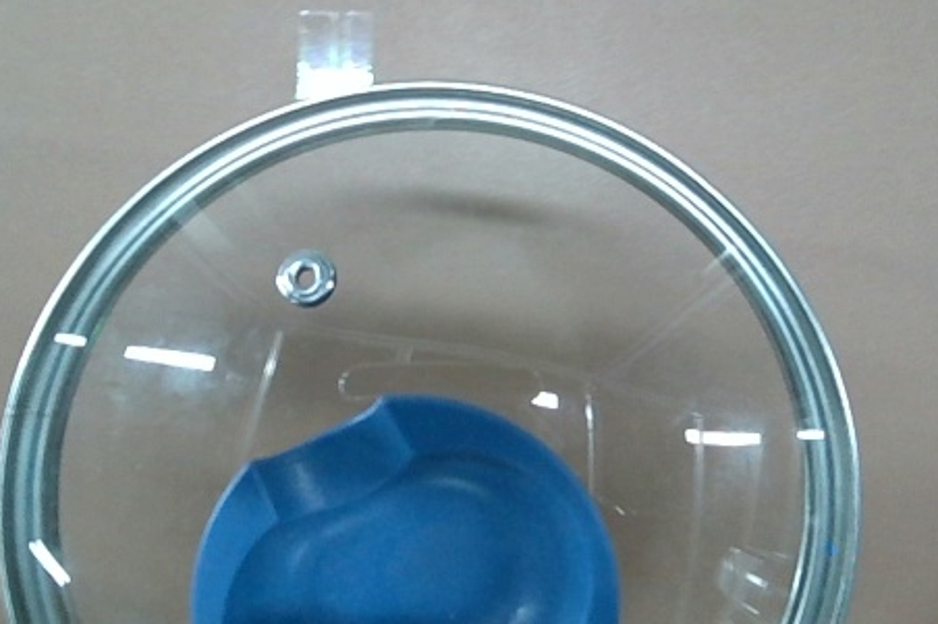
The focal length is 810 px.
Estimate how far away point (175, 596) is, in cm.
26.7
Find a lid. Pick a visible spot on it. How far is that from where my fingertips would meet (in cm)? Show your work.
Where the fingertips would meet: at (422, 588), depth ~ 16.4 cm
Lid: at (492, 249), depth ~ 26.7 cm
Forward = object depth - fingertip depth = 26.7 - 16.4 = 10.3 cm
Right of the fingertips ~ 1.7 cm
Down from the fingertips ~ -7.4 cm
Total distance = sqrt(forward**2 + right**2 + down**2) = sqrt(10.3**2 + 1.7**2 + (-7.4)**2) = 12.8 cm
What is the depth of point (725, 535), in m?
0.273
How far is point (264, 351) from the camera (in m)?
0.267
